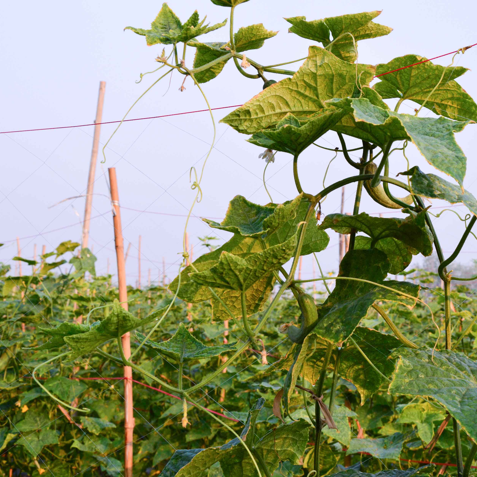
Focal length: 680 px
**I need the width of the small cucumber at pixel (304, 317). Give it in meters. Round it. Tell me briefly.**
Around 0.02 m, I'd say.

